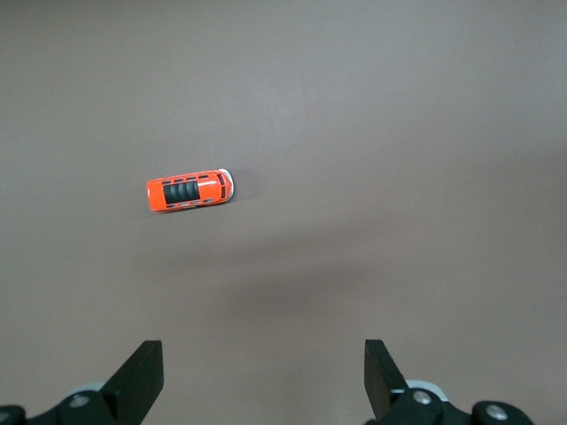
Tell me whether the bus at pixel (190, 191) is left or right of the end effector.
Left.
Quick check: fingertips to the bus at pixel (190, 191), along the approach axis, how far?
Approximately 33.9 cm.
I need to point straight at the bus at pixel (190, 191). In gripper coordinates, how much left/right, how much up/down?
12.9 cm left; 6.8 cm up.
